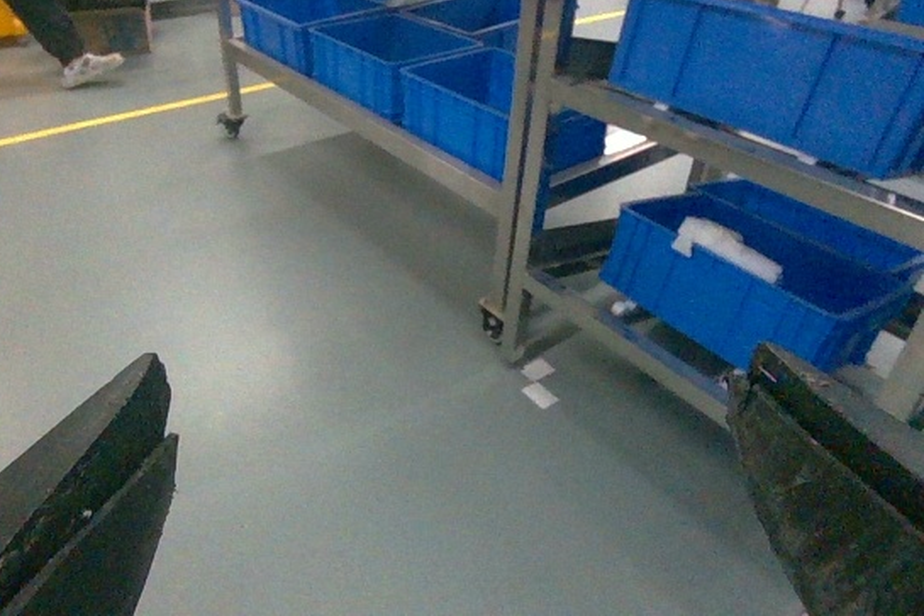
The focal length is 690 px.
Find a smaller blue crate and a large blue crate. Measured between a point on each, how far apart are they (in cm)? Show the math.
Smaller blue crate: at (267, 21), depth ≈ 214.8 cm
Large blue crate: at (843, 82), depth ≈ 87.7 cm
Gap in the image plane ≈ 108.3 cm
Depth gap = 214.8 - 87.7 = 127.1 cm
Distance = √(gap in the image plane² + depth gap²) = √(108.3² + 127.1²) = 167.0 cm
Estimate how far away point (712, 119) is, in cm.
103.1
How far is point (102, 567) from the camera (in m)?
0.080
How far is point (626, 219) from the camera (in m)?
1.308
